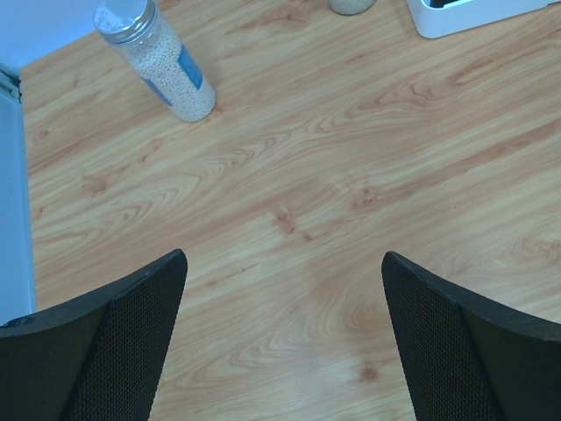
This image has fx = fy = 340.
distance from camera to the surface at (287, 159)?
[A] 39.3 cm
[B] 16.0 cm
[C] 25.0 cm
[A] 39.3 cm
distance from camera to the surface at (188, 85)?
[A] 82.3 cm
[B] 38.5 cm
[B] 38.5 cm
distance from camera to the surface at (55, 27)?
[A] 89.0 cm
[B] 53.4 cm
[B] 53.4 cm
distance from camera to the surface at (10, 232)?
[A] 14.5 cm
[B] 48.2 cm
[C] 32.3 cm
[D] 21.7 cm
[B] 48.2 cm
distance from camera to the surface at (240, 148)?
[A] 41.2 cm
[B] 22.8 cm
[A] 41.2 cm
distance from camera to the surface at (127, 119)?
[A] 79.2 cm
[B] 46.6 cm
[B] 46.6 cm
